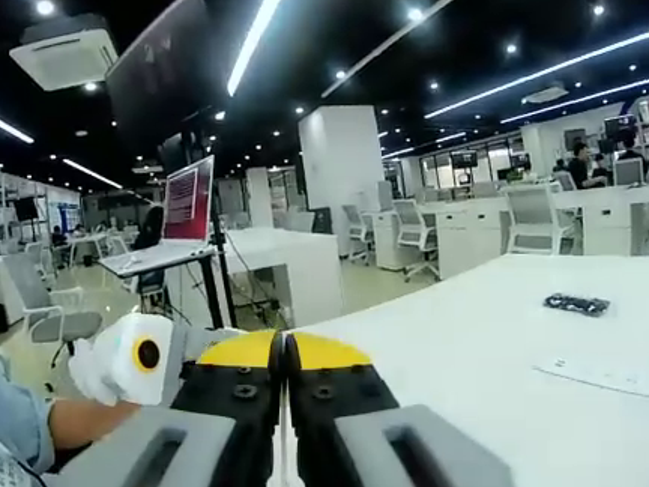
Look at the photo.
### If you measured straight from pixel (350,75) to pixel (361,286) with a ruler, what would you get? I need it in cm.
Roughly 281.5 cm.

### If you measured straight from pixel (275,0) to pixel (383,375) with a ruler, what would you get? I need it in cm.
Roughly 258.3 cm.

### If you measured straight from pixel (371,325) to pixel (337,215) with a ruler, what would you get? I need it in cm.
Roughly 397.4 cm.

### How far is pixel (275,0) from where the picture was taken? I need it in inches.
Roughly 76.0 in.

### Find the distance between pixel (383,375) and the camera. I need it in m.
Roughly 0.459 m.

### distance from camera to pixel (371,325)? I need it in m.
Roughly 0.665 m.

